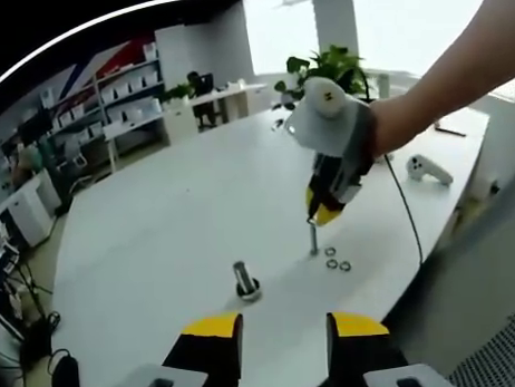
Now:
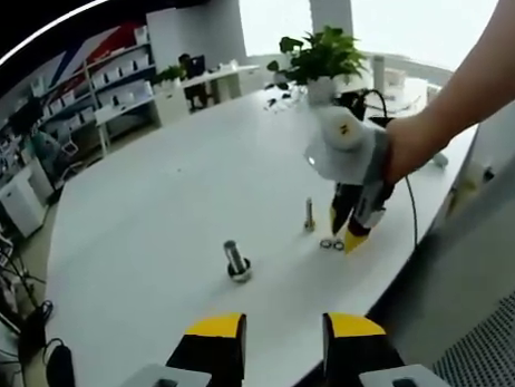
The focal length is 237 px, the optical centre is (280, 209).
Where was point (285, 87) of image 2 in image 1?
[292, 107]
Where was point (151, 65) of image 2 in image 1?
[159, 82]
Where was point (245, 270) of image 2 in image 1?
[254, 290]
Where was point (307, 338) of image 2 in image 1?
[312, 355]
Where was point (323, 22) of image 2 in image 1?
[329, 41]
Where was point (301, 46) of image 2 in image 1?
[308, 65]
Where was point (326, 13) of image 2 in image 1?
[331, 32]
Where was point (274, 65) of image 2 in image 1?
[281, 85]
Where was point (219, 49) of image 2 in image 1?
[227, 68]
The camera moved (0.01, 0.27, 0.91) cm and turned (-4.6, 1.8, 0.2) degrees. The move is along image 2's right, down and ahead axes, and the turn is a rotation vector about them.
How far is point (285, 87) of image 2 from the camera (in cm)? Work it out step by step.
In image 1: (292, 107)
Lens distortion: too large to triangulate
Depth ≈ 89.8 cm
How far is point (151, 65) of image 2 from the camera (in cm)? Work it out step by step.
In image 1: (159, 82)
Lens distortion: too large to triangulate
Depth ≈ 389.2 cm
